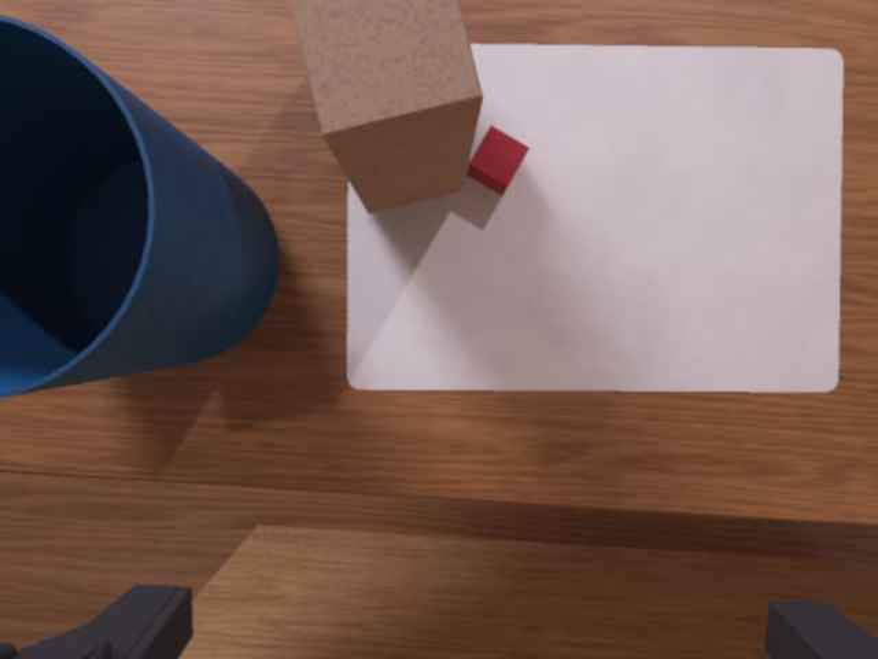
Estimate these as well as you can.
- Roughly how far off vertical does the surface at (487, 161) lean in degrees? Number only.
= 90
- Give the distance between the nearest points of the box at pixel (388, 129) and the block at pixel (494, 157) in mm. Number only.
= 5
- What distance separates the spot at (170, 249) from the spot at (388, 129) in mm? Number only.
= 88
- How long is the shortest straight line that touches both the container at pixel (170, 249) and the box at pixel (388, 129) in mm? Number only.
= 56
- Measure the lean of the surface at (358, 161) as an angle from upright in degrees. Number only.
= 0
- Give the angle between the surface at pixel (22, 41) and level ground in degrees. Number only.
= 90
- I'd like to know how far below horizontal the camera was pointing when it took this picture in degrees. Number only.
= 89
